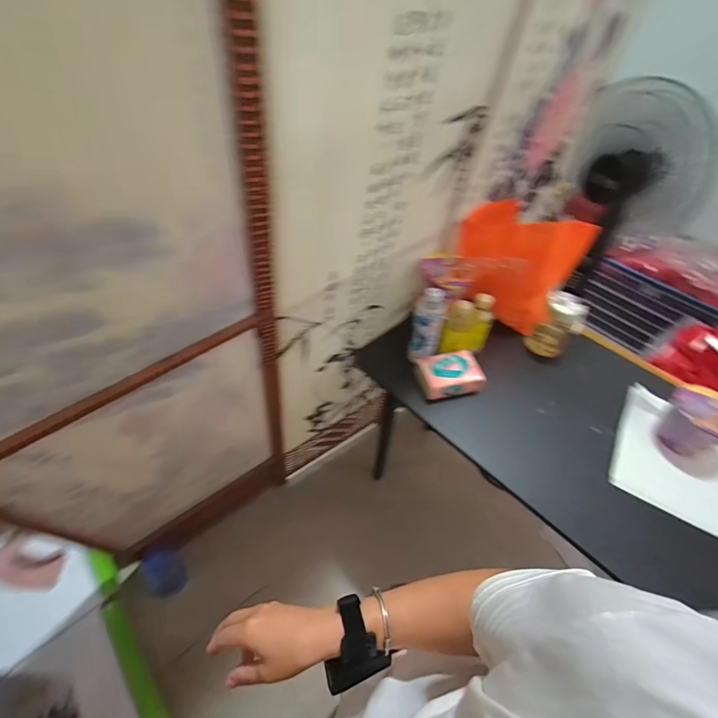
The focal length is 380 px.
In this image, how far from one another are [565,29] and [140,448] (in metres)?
1.10

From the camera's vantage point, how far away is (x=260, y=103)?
404 mm

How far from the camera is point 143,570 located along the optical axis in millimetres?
1153

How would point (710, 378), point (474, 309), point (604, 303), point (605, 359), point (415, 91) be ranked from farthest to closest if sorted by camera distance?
point (604, 303), point (710, 378), point (605, 359), point (474, 309), point (415, 91)

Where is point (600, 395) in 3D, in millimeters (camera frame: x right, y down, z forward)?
(601, 92, 935)

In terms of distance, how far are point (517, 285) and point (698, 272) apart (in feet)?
4.40

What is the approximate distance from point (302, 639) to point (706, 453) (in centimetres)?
90.8

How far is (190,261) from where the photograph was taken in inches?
19.57

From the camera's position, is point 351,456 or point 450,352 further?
point 351,456

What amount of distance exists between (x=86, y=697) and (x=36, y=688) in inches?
7.21

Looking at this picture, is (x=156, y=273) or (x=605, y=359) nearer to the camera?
(x=156, y=273)

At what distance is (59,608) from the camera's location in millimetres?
1116

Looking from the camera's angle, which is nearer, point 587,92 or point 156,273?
point 156,273

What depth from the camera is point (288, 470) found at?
4.720 feet

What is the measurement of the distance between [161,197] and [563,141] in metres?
1.07

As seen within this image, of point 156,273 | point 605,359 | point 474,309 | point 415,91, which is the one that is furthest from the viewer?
point 605,359

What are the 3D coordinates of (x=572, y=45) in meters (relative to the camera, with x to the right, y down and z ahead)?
(0.416, -0.609, 0.733)

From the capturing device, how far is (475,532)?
1.32 metres

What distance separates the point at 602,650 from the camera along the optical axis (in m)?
0.18

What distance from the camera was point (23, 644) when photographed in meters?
1.08

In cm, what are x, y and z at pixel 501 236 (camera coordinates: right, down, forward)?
(35.4, -30.4, 93.9)

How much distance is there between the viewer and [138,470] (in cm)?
80.1

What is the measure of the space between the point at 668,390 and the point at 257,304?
94.9 centimetres
